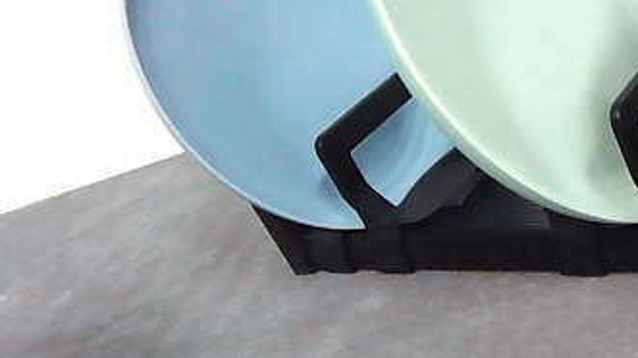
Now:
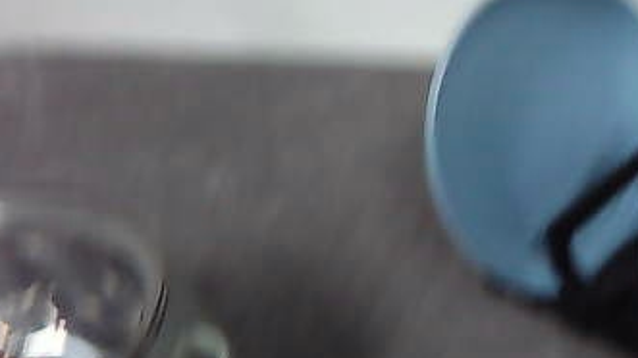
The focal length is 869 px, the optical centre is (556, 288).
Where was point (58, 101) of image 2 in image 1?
out of view
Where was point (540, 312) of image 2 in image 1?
[355, 271]
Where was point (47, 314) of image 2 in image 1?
out of view
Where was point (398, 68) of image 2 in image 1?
hidden
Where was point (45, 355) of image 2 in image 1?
out of view
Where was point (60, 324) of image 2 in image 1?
out of view
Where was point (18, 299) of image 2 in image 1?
out of view
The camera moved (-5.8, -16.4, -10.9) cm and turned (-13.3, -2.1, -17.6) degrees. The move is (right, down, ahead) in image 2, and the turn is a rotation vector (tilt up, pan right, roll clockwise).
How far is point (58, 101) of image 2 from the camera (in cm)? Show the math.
Same point in image 1: out of view, so can't triangulate
Estimated depth ≈ 87.2 cm
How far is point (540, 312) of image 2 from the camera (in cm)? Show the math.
Same point in image 1: (355, 271)
Lens distortion: small
Corrected for the turn = (355, 271) rotated by (13.3, 2.1, 17.6) degrees = (427, 10)
Shift in y = 10 - 312 = -302 px
Pixels from centre = 10 - 288 = -278 px
Depth = (focal length · move down - pixels from centre · move ahead) / shift = (869 · (-16.4) - (-278) · (-10.9)) / (-302) = (-14251.6 - 3030.2) / (-302) = -17281.8 / (-302) = 57.2 cm
